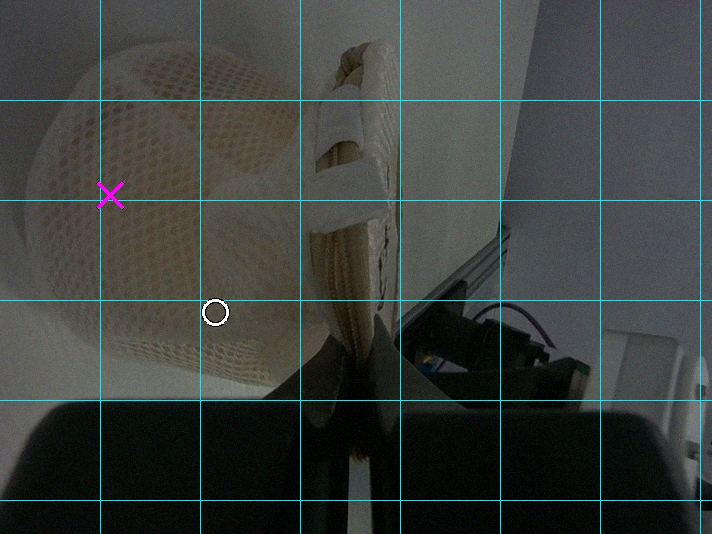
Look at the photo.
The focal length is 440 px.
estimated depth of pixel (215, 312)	16.1 centimeters
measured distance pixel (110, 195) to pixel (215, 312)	6.1 centimeters
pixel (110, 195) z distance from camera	16.6 centimeters
